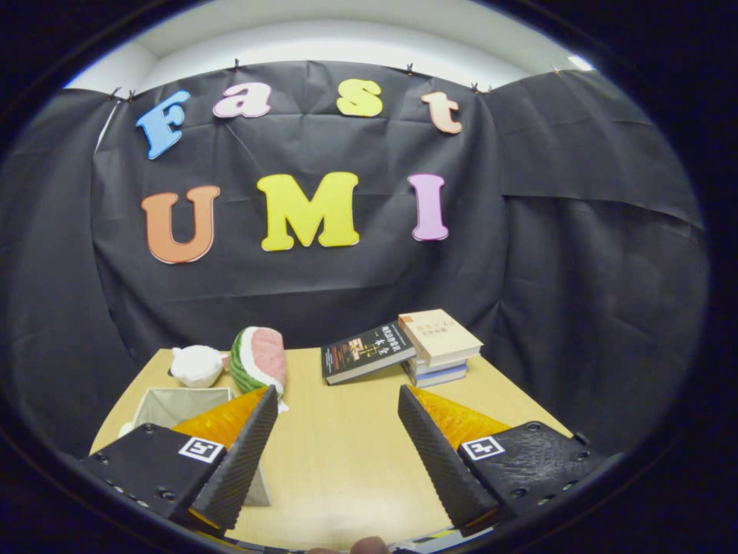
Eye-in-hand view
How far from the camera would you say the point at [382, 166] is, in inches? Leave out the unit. 33.4
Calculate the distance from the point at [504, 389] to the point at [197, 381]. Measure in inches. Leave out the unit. 32.6
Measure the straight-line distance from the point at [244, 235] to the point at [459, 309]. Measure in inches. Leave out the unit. 37.7
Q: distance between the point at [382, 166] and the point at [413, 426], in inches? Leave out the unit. 36.7
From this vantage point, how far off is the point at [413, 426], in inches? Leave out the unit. 4.4
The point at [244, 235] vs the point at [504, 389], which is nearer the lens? point at [504, 389]
